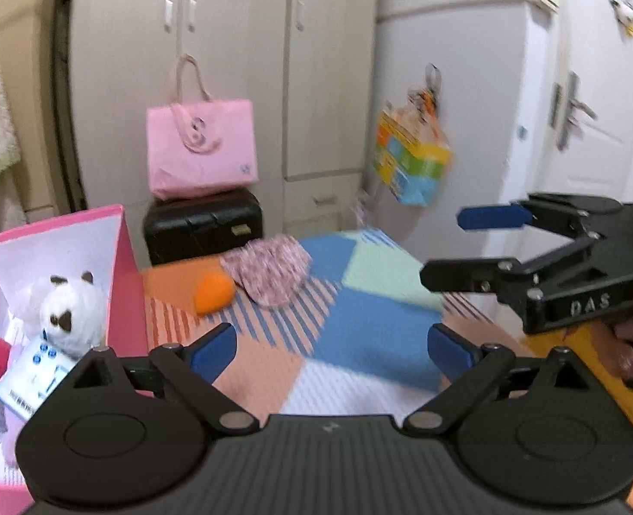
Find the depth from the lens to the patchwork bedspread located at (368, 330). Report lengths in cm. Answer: 32.4
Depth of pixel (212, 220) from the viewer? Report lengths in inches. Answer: 33.9
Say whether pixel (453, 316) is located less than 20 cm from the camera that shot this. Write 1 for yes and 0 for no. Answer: 0
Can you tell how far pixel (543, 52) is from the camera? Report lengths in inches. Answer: 20.4
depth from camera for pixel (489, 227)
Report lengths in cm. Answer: 21.3
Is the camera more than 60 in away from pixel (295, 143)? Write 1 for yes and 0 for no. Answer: 0
